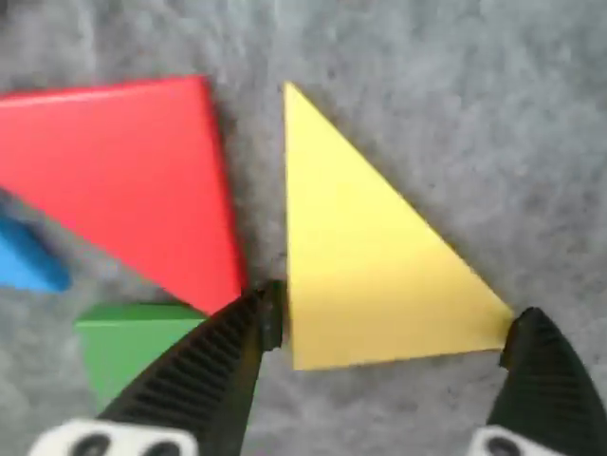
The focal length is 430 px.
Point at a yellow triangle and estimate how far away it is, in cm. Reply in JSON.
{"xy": [370, 256], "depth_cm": 10.4}
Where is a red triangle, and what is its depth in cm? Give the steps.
Position in the image: (133, 161)
Edge pixels: (39, 210), (228, 192)
Size in the image = sqrt((228 - 39)^2 + (210 - 192)^2) = 190 px
True size: about 4.3 cm
Distance from the camera = focal length * true size / size in the image = 430 * 4.3 / 190 = 9.7 cm
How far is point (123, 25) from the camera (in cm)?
9.1
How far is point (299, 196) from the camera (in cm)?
9.8
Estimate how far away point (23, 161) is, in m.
0.09
